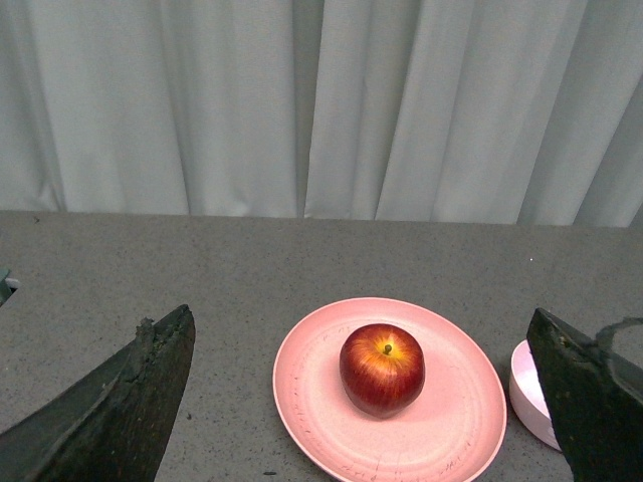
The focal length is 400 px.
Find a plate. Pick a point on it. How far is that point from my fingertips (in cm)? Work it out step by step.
Where the fingertips would meet: at (361, 319), depth ≈ 10.2 cm
Plate: at (447, 436), depth ≈ 36.9 cm
Forward = object depth - fingertip depth = 36.9 - 10.2 = 26.7 cm
Right of the fingertips ≈ 10.7 cm
Down from the fingertips ≈ 15.7 cm
Distance = sqrt(forward^2 + right^2 + down^2) = sqrt(26.7^2 + 10.7^2 + 15.7^2) = 32.8 cm
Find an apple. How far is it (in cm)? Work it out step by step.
Position in the image: (380, 355)
Edge pixels: (382, 323), (382, 418)
Size in pixels = 418 - 323 = 95 px
True size ≈ 8.5 cm
Distance from the camera = focal length * true size / size in pixels = 400 * 8.5 / 95 = 35.8 cm
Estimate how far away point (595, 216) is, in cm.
75.8
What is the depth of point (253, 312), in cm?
50.2
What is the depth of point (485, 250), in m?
0.656
